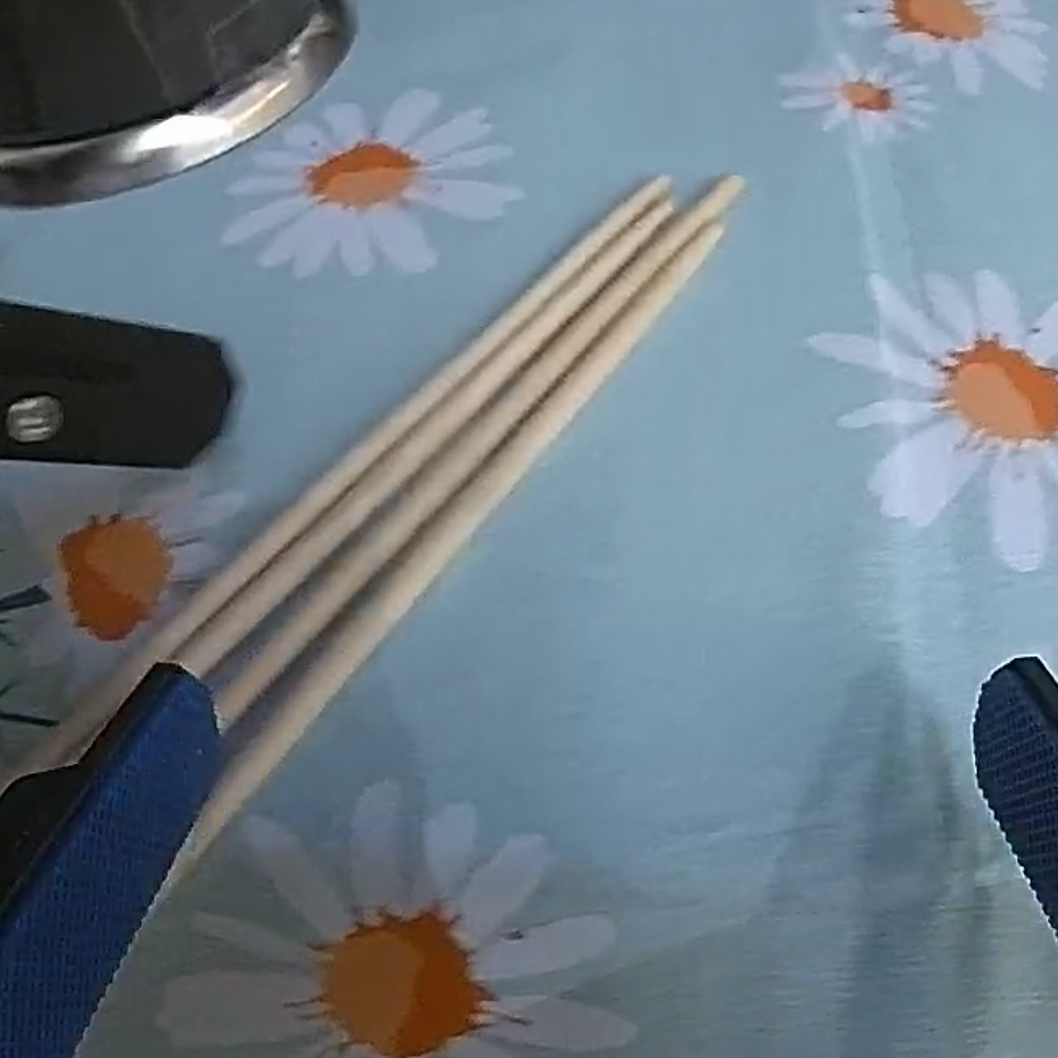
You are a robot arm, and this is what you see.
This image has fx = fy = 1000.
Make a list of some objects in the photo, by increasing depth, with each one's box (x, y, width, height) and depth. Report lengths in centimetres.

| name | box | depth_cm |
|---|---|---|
| wooden chopstick | [163, 202, 511, 476] | 13.1 |
| wooden chopstick | [218, 179, 525, 552] | 15.5 |

